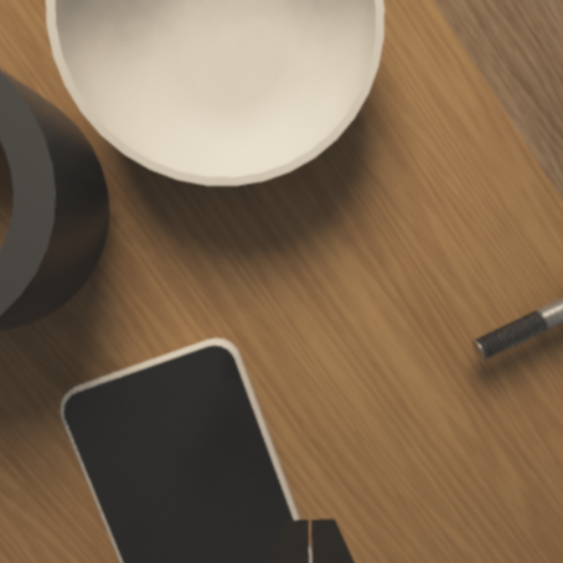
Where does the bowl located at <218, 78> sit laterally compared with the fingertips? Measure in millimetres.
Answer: left: 36
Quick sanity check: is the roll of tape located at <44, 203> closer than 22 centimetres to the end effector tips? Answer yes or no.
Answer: Yes.
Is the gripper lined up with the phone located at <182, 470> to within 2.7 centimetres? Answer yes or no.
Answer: No.
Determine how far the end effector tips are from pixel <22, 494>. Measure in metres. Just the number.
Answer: 0.15
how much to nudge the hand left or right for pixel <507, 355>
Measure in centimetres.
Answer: right: 9
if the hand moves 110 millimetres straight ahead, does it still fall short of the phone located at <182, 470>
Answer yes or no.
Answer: No.
